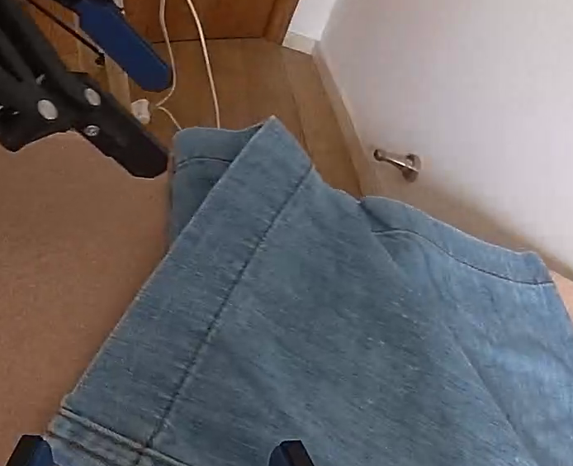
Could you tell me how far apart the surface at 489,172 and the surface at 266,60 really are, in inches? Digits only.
32.5

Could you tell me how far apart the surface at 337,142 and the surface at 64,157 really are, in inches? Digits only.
38.1

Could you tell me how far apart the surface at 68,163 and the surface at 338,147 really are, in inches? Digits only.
37.5

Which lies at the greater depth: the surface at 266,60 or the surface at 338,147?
surface at 266,60

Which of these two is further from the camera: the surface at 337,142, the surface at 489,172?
surface at 337,142

